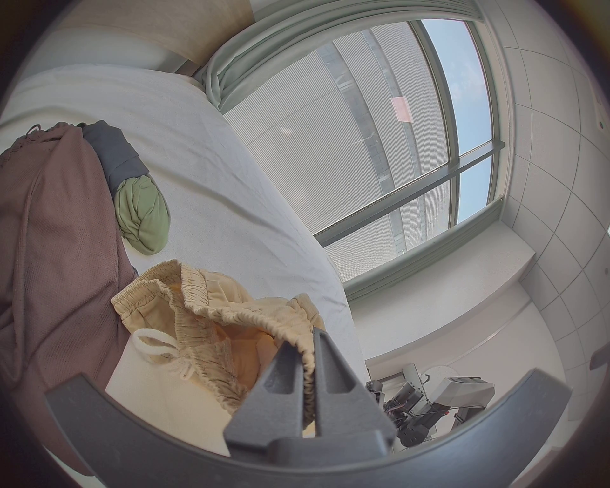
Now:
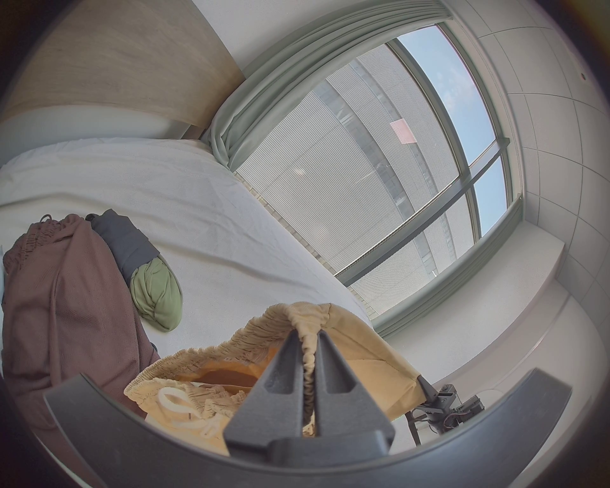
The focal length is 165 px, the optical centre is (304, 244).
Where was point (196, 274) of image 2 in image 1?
[184, 201]
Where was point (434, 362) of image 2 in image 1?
[391, 332]
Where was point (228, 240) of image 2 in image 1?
[216, 177]
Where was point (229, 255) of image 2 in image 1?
[216, 191]
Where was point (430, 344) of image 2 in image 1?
[389, 315]
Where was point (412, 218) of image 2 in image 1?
[391, 194]
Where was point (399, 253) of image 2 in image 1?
[373, 225]
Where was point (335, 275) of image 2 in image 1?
[314, 235]
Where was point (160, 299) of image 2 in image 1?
[147, 215]
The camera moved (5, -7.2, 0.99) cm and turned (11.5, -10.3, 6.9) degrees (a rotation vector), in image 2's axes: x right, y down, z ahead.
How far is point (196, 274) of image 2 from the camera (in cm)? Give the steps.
Match in image 1: (184, 201)
Lens distortion: too large to triangulate
Estimated depth ≈ 35.7 cm
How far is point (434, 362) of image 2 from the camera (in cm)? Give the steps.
Match in image 1: (391, 332)
Lens distortion: too large to triangulate
Estimated depth ≈ 123.5 cm
